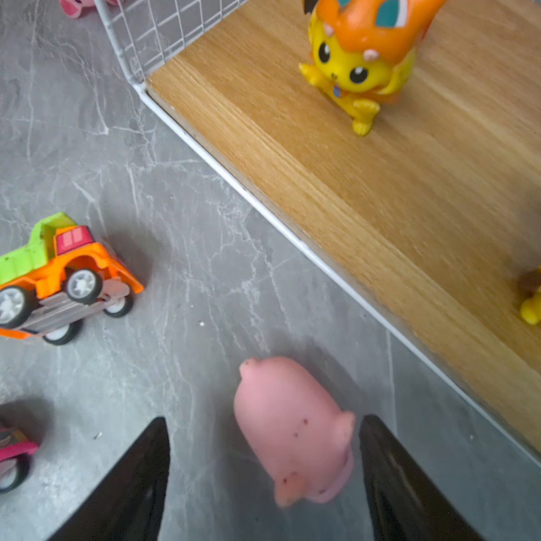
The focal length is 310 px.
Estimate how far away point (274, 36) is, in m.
0.159
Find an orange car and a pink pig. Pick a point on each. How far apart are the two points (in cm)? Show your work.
Orange car: at (56, 281), depth ≈ 10.3 cm
Pink pig: at (296, 427), depth ≈ 9.7 cm
Offset in the image plane ≈ 8.9 cm
Depth offset = 10.3 - 9.7 = 0.6 cm
Straight-line distance = √(offset in the image plane² + depth offset²) = √(8.9² + 0.6²) = 8.9 cm
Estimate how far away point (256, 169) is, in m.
0.138
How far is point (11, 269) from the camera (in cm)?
10.7
